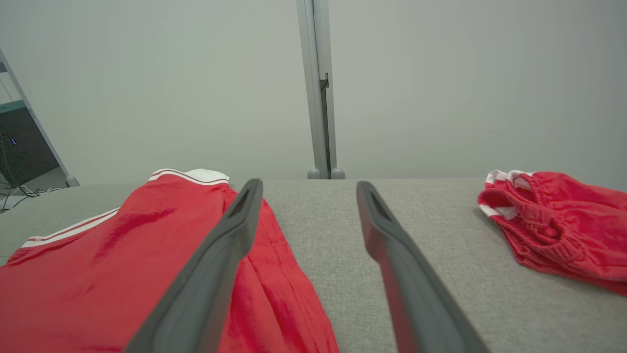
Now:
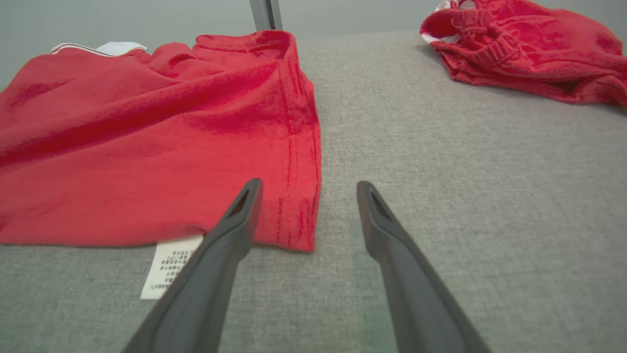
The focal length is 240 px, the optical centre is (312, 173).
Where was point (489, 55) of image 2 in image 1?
[554, 253]
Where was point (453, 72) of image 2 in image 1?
[519, 256]
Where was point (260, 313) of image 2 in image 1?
out of view
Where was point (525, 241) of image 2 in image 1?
out of view
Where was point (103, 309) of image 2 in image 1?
out of view
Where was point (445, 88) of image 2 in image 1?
[513, 274]
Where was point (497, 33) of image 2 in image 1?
[559, 230]
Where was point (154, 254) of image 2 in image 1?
out of view
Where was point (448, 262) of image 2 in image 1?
out of view
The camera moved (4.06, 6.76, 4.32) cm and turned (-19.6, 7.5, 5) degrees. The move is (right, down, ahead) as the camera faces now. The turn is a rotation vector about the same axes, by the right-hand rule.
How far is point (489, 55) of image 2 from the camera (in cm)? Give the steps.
Match in image 1: (554, 253)
Lens distortion: too large to triangulate
Estimated depth: about 17.5 cm
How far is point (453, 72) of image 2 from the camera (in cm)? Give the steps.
Match in image 1: (519, 256)
Lens distortion: too large to triangulate
Estimated depth: about 20.7 cm
